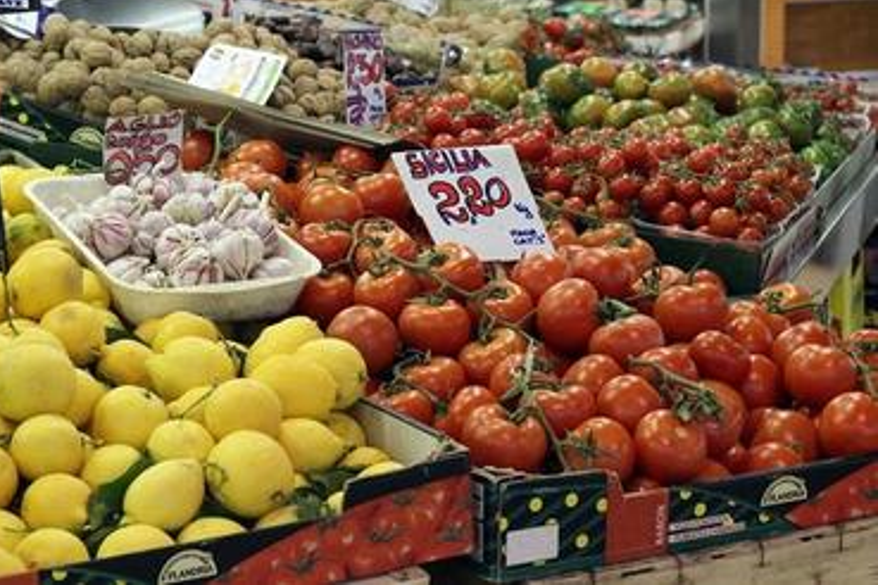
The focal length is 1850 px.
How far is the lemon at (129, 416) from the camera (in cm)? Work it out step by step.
Edge pixels: (91, 416), (167, 416)
Physical size ≈ 10.1 cm
Size in the image = 167 − 91 = 76 px
Distance = focal length × physical size ÷ size in the image = 1850 × 10.1 ÷ 76 = 245.9 cm
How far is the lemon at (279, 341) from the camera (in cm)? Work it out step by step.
Edge pixels: (244, 370), (323, 331)
Physical size ≈ 12.7 cm
Size in the image = √((323 − 244)² + (370 − 331)²) = 88 px
Distance = focal length × physical size ÷ size in the image = 1850 × 12.7 ÷ 88 = 267.0 cm
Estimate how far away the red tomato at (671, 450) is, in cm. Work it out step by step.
Edge pixels: (667, 409), (667, 483)
Physical size ≈ 10.1 cm
Size in the image = 483 − 409 = 74 px
Distance = focal length × physical size ÷ size in the image = 1850 × 10.1 ÷ 74 = 252.5 cm
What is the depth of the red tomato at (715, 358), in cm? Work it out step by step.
Edge pixels: (690, 355), (749, 355)
Physical size ≈ 8.7 cm
Size in the image = 749 − 690 = 59 px
Distance = focal length × physical size ÷ size in the image = 1850 × 8.7 ÷ 59 = 272.8 cm
